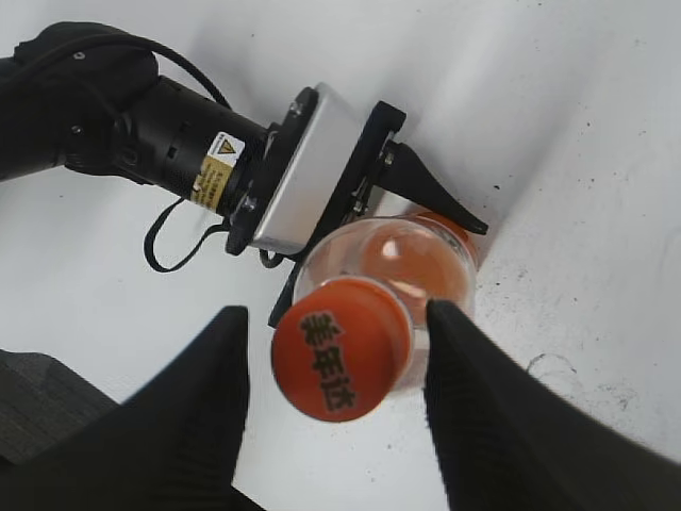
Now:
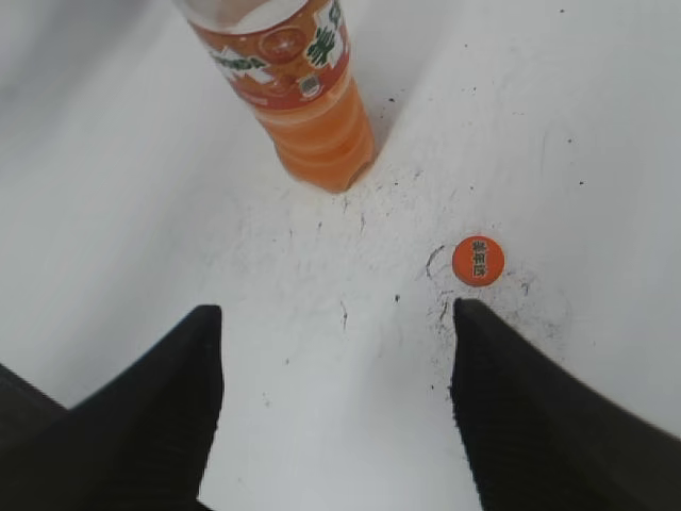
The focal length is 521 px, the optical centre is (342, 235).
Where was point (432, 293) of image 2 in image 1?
hidden
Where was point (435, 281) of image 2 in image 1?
hidden
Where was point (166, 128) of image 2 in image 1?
hidden
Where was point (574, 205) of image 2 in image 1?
out of view
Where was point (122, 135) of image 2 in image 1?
hidden
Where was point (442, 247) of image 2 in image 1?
[542, 355]
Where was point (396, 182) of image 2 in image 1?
[498, 282]
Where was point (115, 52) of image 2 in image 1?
hidden
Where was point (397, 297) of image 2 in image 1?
hidden
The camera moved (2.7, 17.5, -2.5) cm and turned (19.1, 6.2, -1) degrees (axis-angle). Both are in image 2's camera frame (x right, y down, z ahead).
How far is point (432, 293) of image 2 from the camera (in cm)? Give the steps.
In image 1: hidden, so can't triangulate
Depth by eye ≈ 31.7 cm
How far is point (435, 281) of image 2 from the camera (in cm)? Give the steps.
In image 1: hidden, so can't triangulate
Depth by eye ≈ 31.9 cm
